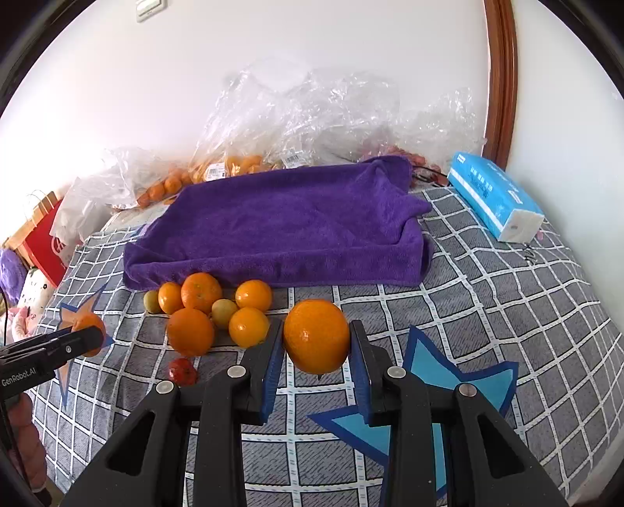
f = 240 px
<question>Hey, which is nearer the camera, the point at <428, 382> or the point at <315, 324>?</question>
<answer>the point at <315, 324></answer>
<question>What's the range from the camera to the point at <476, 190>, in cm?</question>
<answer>about 27 centimetres</answer>
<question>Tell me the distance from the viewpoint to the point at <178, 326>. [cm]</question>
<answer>about 17 centimetres</answer>
